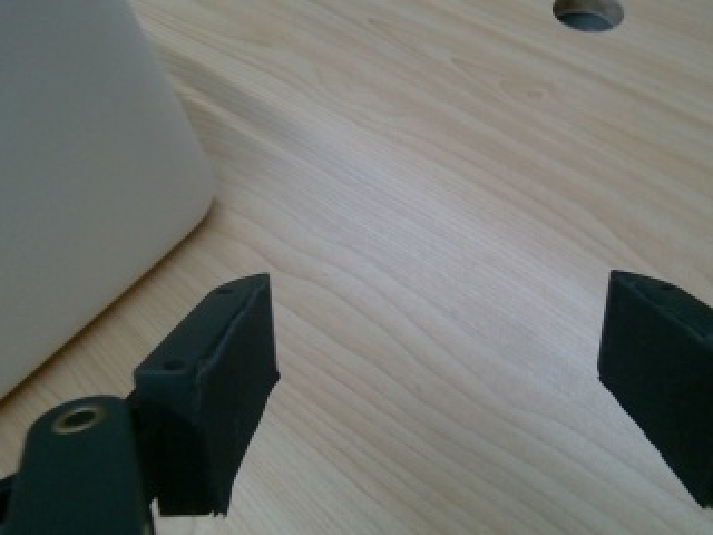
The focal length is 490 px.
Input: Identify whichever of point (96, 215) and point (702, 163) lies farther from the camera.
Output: point (702, 163)
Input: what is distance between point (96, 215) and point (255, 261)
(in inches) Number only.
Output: 3.0
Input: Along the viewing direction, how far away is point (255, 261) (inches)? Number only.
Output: 10.3
